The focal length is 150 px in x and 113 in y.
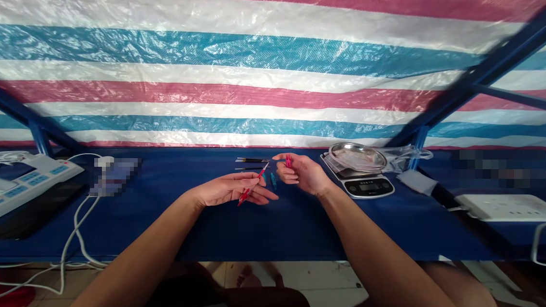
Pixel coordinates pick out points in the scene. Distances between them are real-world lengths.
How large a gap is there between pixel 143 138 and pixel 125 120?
0.300 ft

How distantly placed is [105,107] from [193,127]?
0.256 m

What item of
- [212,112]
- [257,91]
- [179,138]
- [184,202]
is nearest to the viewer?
[184,202]

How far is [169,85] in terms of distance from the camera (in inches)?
14.93

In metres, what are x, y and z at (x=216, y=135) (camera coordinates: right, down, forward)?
(-0.204, -0.085, 0.521)

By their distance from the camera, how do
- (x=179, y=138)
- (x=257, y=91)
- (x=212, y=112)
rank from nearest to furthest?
(x=257, y=91) → (x=212, y=112) → (x=179, y=138)

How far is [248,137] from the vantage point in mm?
533

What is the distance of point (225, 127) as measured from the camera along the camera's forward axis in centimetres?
50.2

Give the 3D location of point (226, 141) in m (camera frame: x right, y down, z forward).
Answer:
(-0.173, -0.057, 0.535)

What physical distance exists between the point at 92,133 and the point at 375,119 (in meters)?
0.934

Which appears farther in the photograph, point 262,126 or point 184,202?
point 262,126

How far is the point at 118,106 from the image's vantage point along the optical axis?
1.300 feet

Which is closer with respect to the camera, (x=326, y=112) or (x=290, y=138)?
(x=326, y=112)

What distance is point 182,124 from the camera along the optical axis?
0.476 meters

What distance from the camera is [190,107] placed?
1.439ft

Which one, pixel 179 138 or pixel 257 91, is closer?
pixel 257 91

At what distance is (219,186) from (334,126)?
0.438 m

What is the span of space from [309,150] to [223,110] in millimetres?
366

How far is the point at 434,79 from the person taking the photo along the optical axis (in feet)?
1.328

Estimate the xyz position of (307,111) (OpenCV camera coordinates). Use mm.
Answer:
(103, -173, 478)

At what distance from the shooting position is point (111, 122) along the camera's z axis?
42.7 cm

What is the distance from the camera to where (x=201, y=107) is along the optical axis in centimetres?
44.1

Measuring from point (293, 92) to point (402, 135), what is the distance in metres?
0.430
